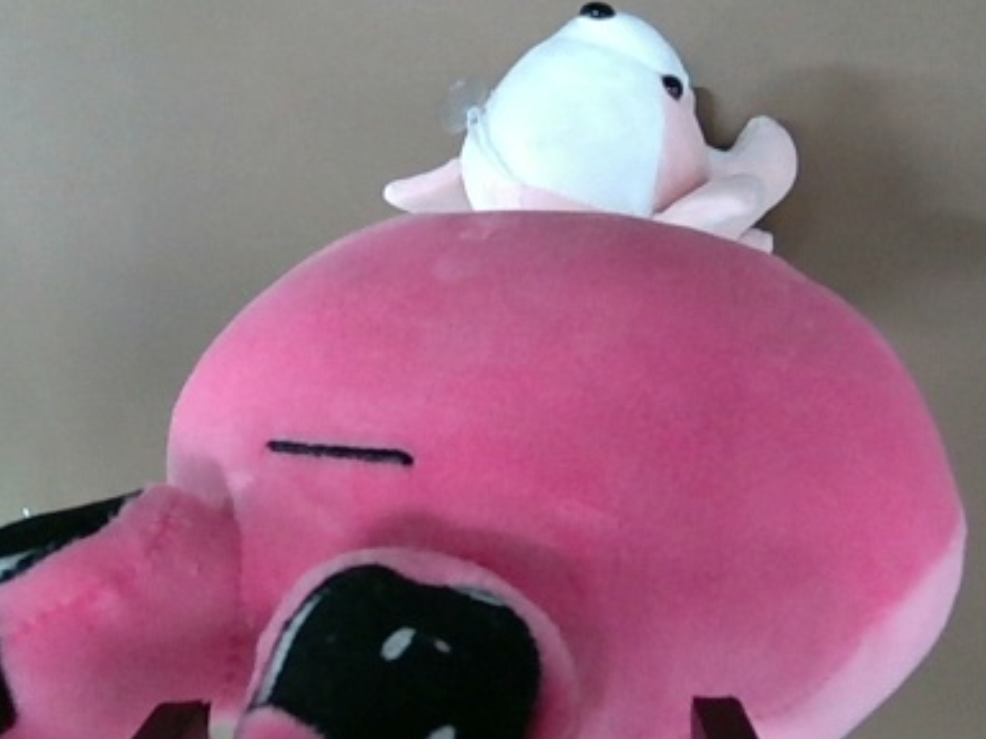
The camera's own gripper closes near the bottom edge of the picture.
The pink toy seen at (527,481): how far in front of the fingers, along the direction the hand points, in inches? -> About 0.2 inches.
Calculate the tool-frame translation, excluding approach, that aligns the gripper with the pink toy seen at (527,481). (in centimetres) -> You'd move 1.3 centimetres to the right and 4.1 centimetres up.
